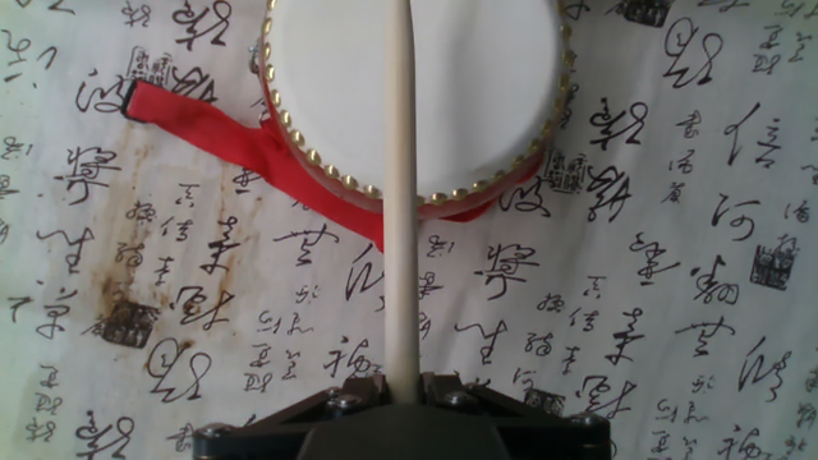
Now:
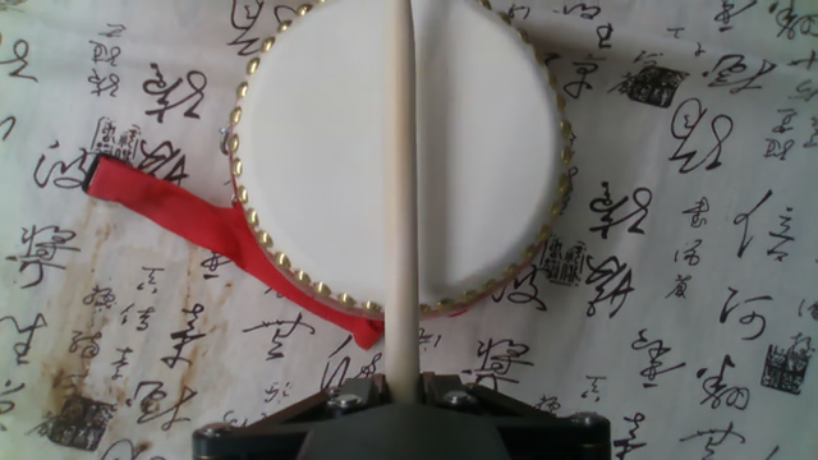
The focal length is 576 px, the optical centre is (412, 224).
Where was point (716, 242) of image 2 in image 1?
[708, 151]
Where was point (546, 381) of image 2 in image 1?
[551, 280]
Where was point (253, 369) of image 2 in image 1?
[285, 274]
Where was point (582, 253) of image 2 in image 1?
[583, 164]
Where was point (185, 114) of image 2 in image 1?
[212, 42]
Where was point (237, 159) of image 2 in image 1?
[270, 62]
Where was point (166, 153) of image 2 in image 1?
[196, 79]
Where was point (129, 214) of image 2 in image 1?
[165, 135]
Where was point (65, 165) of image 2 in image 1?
[104, 91]
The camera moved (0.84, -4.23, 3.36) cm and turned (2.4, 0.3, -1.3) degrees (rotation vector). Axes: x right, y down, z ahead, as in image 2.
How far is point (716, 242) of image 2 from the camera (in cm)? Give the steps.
Match in image 1: (708, 151)
Lens distortion: small
Without the rotation = (708, 151) rotated by (-2.4, -0.3, 1.3) degrees = (704, 182)
Parallax in y = 182 - 242 = -60 px
Pixels from centre = 182 - 224 = -42 px
Depth = (focal length × move down - pixels from centre × move ahead) / parallax = (576 × (-4.23) - (-42) × 3.36) / (-60) = (-2436.48 - (-141.12)) / (-60) = -2295.36 / (-60) = 38.3 cm
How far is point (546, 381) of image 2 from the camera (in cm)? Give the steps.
Match in image 1: (551, 280)
Lens distortion: small
Without the rotation = (551, 280) rotated by (-2.4, -0.3, 1.3) degrees = (547, 308)
Parallax in y = 308 - 381 = -73 px
Pixels from centre = 308 - 224 = 84 px
Depth = (focal length × move down - pixels from centre × move ahead) / parallax = (576 × (-4.23) - 84 × 3.36) / (-73) = (-2436.48 - 282.24) / (-73) = -2718.72 / (-73) = 37.2 cm
